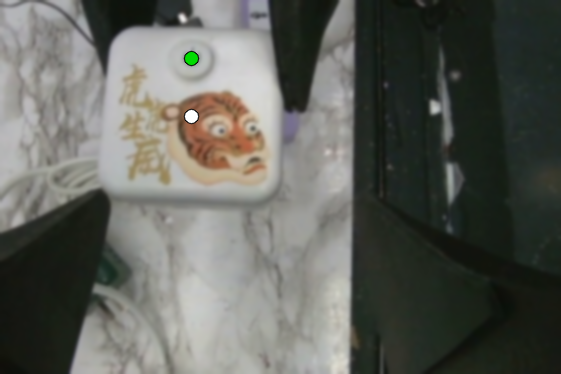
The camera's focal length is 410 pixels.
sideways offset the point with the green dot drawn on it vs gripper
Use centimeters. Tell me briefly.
Looks like 1.1 centimetres left.
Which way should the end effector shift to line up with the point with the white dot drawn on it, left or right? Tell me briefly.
Confirmed: left.
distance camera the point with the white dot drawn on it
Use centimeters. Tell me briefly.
Depth: 12.5 centimetres.
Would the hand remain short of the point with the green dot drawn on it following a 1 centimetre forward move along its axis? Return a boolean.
true
